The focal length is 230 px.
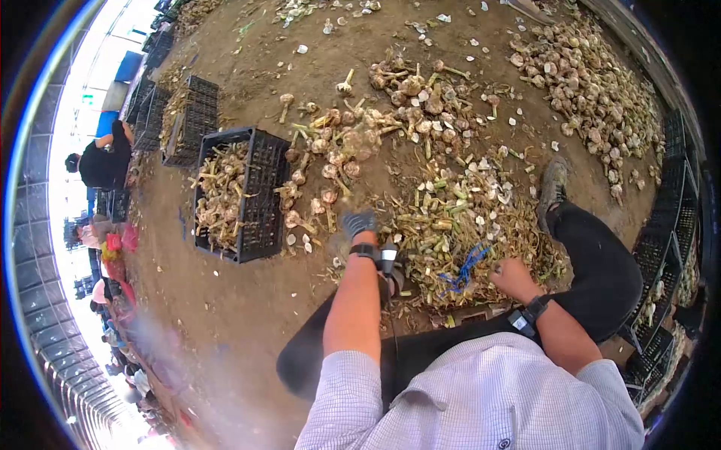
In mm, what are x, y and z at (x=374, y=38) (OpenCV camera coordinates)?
(43, -751, 649)

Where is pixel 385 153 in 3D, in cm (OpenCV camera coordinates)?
(7.0, -24.9, 68.3)

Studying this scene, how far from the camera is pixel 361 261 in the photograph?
457 millimetres

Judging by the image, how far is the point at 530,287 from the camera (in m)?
0.366

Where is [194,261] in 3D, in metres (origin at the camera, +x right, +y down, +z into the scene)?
(-0.916, 0.149, 0.996)

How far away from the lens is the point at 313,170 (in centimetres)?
74.8

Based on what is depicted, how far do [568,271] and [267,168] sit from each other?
107.4 centimetres

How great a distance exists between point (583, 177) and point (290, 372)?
99.9cm

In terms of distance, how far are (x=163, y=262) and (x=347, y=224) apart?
1.428 meters

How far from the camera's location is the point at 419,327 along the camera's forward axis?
723mm

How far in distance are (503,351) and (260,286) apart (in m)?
0.904

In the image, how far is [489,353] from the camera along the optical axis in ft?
0.948

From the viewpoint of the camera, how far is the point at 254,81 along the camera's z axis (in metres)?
0.780

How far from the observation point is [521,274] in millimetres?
392

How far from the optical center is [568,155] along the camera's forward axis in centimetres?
49.7

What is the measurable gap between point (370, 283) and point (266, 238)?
486 mm

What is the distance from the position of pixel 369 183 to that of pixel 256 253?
44.1cm

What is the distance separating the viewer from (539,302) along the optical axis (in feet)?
1.092
